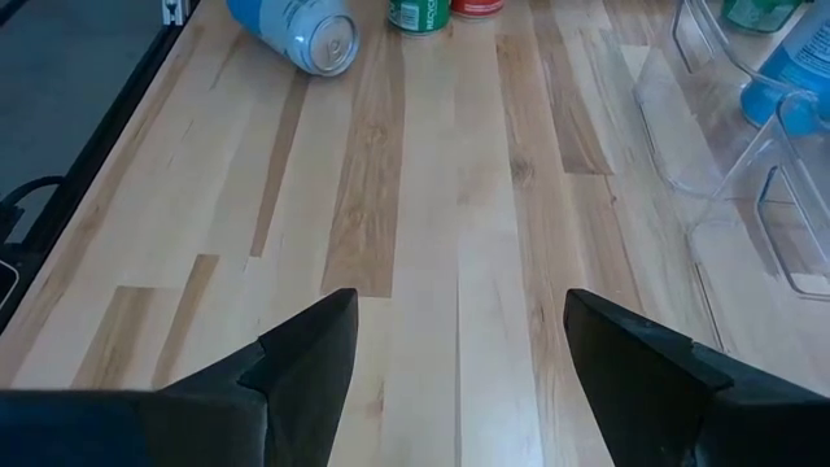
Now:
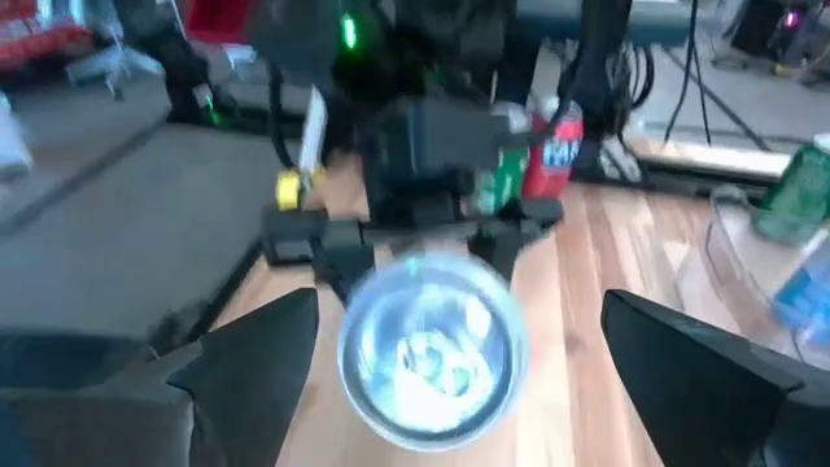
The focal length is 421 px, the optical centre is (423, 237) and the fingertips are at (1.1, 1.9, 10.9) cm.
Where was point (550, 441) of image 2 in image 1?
[497, 275]
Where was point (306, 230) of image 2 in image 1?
out of view
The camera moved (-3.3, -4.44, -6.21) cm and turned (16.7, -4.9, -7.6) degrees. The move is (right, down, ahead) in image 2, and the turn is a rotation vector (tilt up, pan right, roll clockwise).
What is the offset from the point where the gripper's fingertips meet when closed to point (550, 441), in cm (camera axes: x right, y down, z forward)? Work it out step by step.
In image 1: (497, 275)
Lens distortion: small
Corrected for the turn = (497, 275) rotated by (-16.7, 4.9, 7.6) degrees = (527, 421)
Disparity in x = 527 - 550 = -23 px
Pixels from centre = 527 - 423 = 104 px
Depth = (focal length × move right - pixels from centre × move ahead) / disparity = (421 × (-3.3) - 104 × (-6.21)) / (-23) = (-1389.3 - (-645.84)) / (-23) = -743.46 / (-23) = 32.3 cm
Right of the camera ≈ 9.9 cm
Down from the camera ≈ 15.8 cm
From the fingertips = (right, down, depth) - fingertips = (9.9, 15.8, 32.3) - (1.1, 1.9, 10.9) = (8.8, 13.9, 21.4) cm
Between the fingers? no
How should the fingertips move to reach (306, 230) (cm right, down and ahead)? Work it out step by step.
In image 1: out of view, so can't triangulate
Estimated depth ≈ 21.4 cm
Right of the camera = (x - centre x) × depth / focal length = (306 - 423) × 21.4 / 421 = -5.9 cm
Down from the camera = (y - centre y) × depth / focal length = (230 - 237) × 21.4 / 421 = -0.4 cm
From the fingertips = (right, down, depth) - fingertips = (-5.9, -0.4, 21.4) - (1.1, 1.9, 10.9) = (-7.0, -2.3, 10.5) cm
Between the fingers? no
